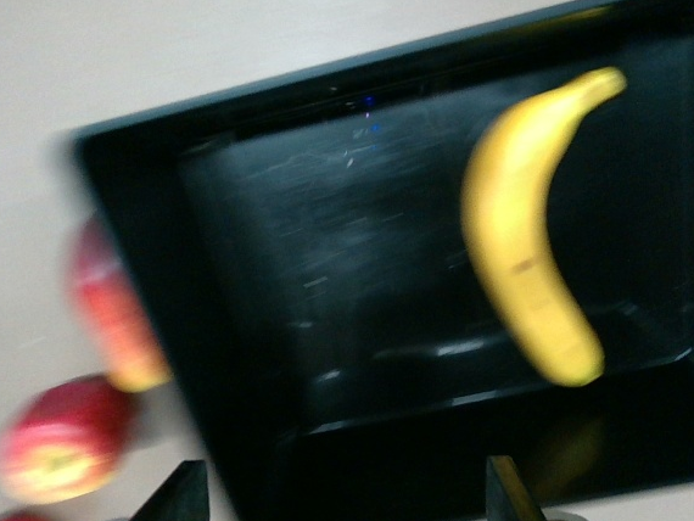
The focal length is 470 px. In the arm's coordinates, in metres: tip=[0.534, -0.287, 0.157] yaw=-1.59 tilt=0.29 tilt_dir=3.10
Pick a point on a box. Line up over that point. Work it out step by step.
Box: pixel (352, 272)
Spot straight below the gripper: (365, 294)
Offset right in the picture ≈ -0.007 m
Offset up in the picture ≈ 0.016 m
Picture right, in the arm's axes = (cos(yaw), sin(yaw)) = (cos(-1.59), sin(-1.59)) = (-0.019, -1.000)
Picture up, in the arm's axes = (-sin(yaw), cos(yaw)) = (1.000, -0.019)
Move = offset right × picture right + offset up × picture up = -0.007 × (-0.019, -1.000) + 0.016 × (1.000, -0.019) = (0.016, 0.007) m
New position = tip + move = (0.534, -0.287) + (0.016, 0.007) = (0.550, -0.280) m
Distance to move = √(0.016² + 0.007²) = 0.017 m
Lined up before the move (within 0.02 m)? 0.017 < 0.02, so yes
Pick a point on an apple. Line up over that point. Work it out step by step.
Apple: pixel (60, 437)
Spot straight below the gripper: (365, 294)
Offset right in the picture ≈ -0.189 m
Offset up in the picture ≈ -0.070 m
Picture right, in the arm's axes = (cos(yaw), sin(yaw)) = (cos(-1.59), sin(-1.59)) = (-0.019, -1.000)
Picture up, in the arm's axes = (-sin(yaw), cos(yaw)) = (1.000, -0.019)
Move = offset right × picture right + offset up × picture up = -0.189 × (-0.019, -1.000) + (-0.070) × (1.000, -0.019) = (-0.066, 0.190) m
New position = tip + move = (0.534, -0.287) + (-0.066, 0.190) = (0.468, -0.097) m
Distance to move = √((-0.066)² + 0.190²) = 0.201 m
Lined up before the move (within 0.02 m)? 0.201 ≥ 0.02, so no
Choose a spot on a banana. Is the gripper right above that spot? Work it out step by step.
Banana: pixel (529, 224)
Spot straight below the gripper: (365, 294)
Offset right in the picture ≈ 0.095 m
Offset up in the picture ≈ 0.054 m
Picture right, in the arm's axes = (cos(yaw), sin(yaw)) = (cos(-1.59), sin(-1.59)) = (-0.019, -1.000)
Picture up, in the arm's axes = (-sin(yaw), cos(yaw)) = (1.000, -0.019)
Move = offset right × picture right + offset up × picture up = 0.095 × (-0.019, -1.000) + 0.054 × (1.000, -0.019) = (0.052, -0.096) m
New position = tip + move = (0.534, -0.287) + (0.052, -0.096) = (0.586, -0.383) m
Distance to move = √(0.052² + (-0.096)²) = 0.109 m
Lined up (within 0.02 m)? 0.109 ≥ 0.02, so no
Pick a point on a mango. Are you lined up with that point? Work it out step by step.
Mango: pixel (107, 311)
Spot straight below the gripper: (365, 294)
Offset right in the picture ≈ -0.140 m
Offset up in the picture ≈ 0.014 m (measured parallel to the ground, though from here the point appears below the landing spot)
Picture right, in the arm's axes = (cos(yaw), sin(yaw)) = (cos(-1.59), sin(-1.59)) = (-0.019, -1.000)
Picture up, in the arm's axes = (-sin(yaw), cos(yaw)) = (1.000, -0.019)
Move = offset right × picture right + offset up × picture up = -0.140 × (-0.019, -1.000) + 0.014 × (1.000, -0.019) = (0.017, 0.140) m
New position = tip + move = (0.534, -0.287) + (0.017, 0.140) = (0.551, -0.147) m
Distance to move = √(0.017² + 0.140²) = 0.141 m
Lined up (within 0.02 m)? 0.141 ≥ 0.02, so no
